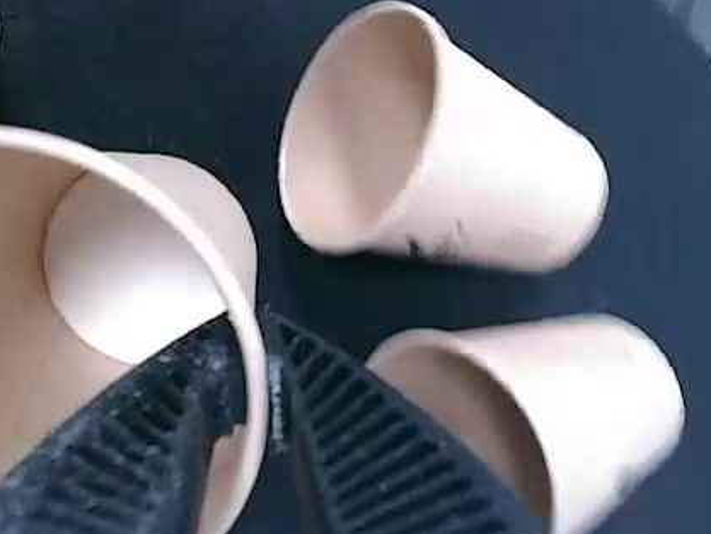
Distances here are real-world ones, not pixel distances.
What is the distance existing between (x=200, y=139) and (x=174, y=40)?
35 millimetres

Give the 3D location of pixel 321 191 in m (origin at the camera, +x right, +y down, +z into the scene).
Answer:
(-0.011, -0.025, 0.258)

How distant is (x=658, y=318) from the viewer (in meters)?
0.348

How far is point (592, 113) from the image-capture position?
35.4cm

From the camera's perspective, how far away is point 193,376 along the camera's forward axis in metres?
0.117

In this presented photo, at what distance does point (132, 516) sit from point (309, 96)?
0.617ft

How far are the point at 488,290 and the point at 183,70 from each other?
0.140 m

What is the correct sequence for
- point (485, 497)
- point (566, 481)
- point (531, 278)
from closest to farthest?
1. point (485, 497)
2. point (566, 481)
3. point (531, 278)

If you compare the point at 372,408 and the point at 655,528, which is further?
the point at 655,528

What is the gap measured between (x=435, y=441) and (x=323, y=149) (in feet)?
0.564

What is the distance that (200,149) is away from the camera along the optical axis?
0.250 metres

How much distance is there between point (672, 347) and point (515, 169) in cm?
15.9

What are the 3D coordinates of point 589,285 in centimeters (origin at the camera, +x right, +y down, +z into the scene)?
(9.7, 0.8, 33.0)

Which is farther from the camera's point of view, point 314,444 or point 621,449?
point 621,449

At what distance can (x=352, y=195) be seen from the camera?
26.0 centimetres

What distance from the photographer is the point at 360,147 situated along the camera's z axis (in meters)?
0.262

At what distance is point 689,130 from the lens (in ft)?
1.270

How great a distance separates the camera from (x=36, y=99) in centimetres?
22.3

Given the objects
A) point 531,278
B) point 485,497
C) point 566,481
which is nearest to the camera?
point 485,497

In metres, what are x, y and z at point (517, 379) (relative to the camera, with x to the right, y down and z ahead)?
(0.042, 0.029, 0.207)

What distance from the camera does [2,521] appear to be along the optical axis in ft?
0.290

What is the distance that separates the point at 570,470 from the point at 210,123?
5.96 inches

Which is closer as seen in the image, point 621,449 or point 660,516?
point 621,449
